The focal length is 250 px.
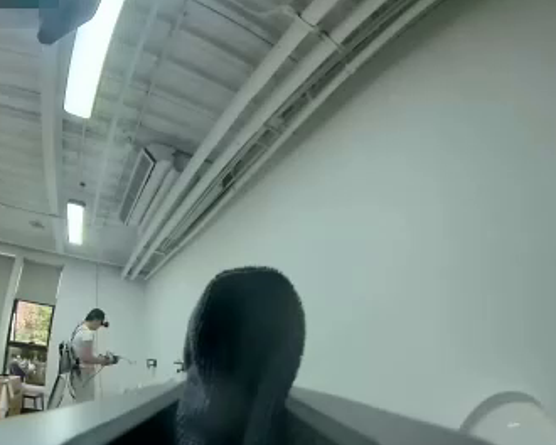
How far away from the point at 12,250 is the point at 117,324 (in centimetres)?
235.5

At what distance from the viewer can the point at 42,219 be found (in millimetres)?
2492

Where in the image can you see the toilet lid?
[524,430]

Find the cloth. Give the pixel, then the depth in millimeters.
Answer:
(229, 425), 62 millimeters

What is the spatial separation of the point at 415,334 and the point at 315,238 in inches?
26.96

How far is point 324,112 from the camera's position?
1.591m

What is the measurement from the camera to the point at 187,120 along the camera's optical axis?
6.223 ft

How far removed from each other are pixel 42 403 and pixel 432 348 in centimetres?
464.2

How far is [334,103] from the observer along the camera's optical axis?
1536 millimetres

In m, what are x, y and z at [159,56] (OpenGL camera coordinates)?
(-0.715, 1.113, -1.400)

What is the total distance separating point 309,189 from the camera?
1.520 meters

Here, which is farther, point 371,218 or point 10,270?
point 10,270

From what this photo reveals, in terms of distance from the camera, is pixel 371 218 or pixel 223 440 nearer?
pixel 223 440

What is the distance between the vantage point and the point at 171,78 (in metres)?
1.557

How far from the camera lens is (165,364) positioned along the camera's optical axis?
99.99 inches

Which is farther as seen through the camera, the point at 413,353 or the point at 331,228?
the point at 331,228

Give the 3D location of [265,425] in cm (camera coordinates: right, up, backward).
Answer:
(-0.1, -6.4, -6.5)

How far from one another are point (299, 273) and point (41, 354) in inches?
176.96

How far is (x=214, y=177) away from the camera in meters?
1.936
